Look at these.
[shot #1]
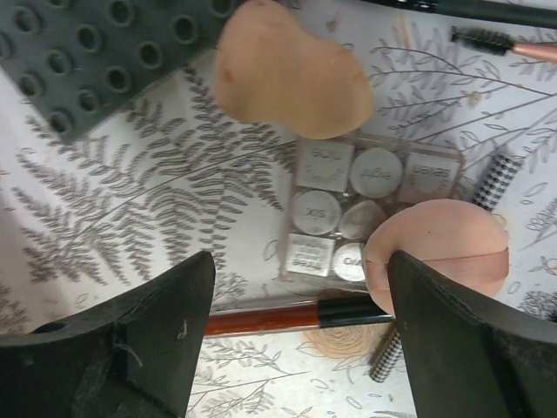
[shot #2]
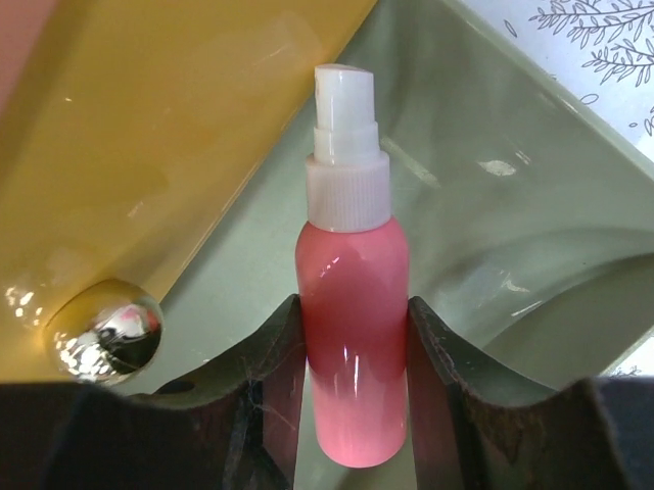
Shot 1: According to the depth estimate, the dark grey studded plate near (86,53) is 14.3 cm from the camera.
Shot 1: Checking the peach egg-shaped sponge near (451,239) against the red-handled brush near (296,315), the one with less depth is the peach egg-shaped sponge.
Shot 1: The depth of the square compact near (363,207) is 15.0 cm.
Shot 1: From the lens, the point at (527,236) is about 15.9 cm away.
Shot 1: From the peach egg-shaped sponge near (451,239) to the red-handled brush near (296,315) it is 8.3 cm.
